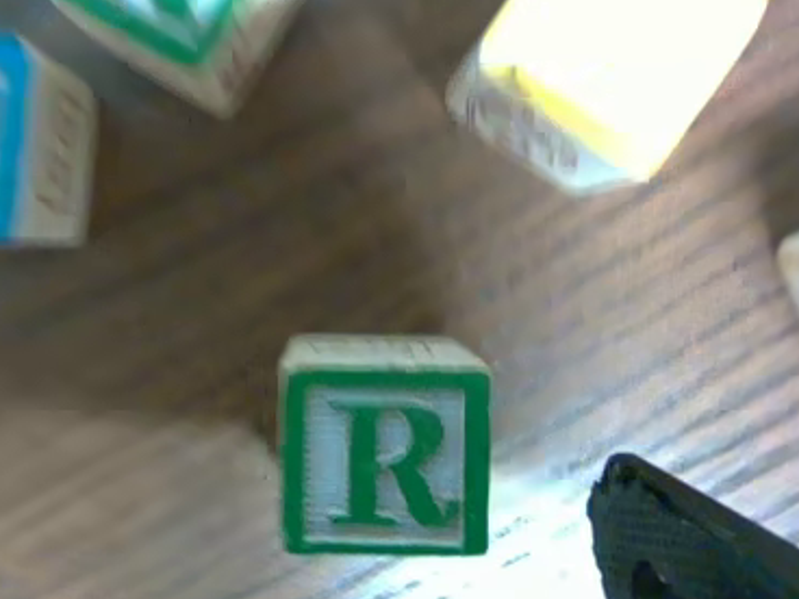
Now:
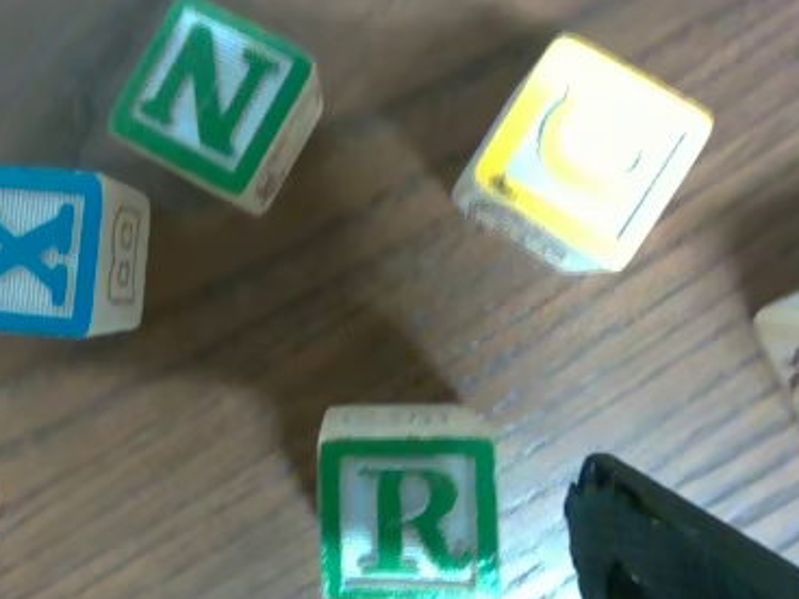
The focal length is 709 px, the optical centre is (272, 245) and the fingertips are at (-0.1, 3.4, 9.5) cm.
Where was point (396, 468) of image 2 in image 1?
[373, 405]
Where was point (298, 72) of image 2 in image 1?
out of view
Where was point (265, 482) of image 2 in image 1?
[222, 418]
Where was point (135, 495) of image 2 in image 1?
[71, 431]
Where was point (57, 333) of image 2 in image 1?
out of view
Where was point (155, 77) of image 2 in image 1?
out of view
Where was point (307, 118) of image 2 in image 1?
out of view
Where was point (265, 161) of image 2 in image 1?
[231, 37]
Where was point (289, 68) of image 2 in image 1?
out of view
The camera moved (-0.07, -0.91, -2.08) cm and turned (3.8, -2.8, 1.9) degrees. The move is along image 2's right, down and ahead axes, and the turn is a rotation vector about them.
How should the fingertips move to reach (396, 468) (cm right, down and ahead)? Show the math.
Same point in image 1: (373, 405)
Lens distortion: small
With the camera's turn undone = (373, 405) rotated by (-3.8, 2.8, -1.9) degrees = (417, 453)
Parallax in x = 417 - 396 = 21 px
Pixels from centre = 417 - 272 = 145 px
Depth = (focal length * move right - pixels from centre * move ahead) / parallax = (709 * (-0.07) - 145 * (-2.08)) / 21 = (-49.63 - (-301.6)) / 21 = 251.97 / 21 = 12.0 cm
Right of the camera = (x - centre x) * depth / focal length = (396 - 272) * 12.0 / 709 = 2.1 cm
Down from the camera = (y - centre y) * depth / focal length = (468 - 245) * 12.0 / 709 = 3.8 cm
Offset = (right, down, depth) - fingertips = (2.1, 3.8, 12.0) - (-0.1, 3.4, 9.5) = (2.2, 0.4, 2.5) cm
Between the fingers? no
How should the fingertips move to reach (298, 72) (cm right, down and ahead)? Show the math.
Same point in image 1: out of view, so can't triangulate
Estimated depth ~ 12.6 cm
Right of the camera = (x - centre x) * depth / focal length = (298 - 272) * 12.6 / 709 = 0.5 cm
Down from the camera = (y - centre y) * depth / focal length = (72 - 245) * 12.6 / 709 = -3.1 cm
Offset = (right, down, depth) - fingertips = (0.5, -3.1, 12.6) - (-0.1, 3.4, 9.5) = (0.6, -6.5, 3.1) cm
Between the fingers? no
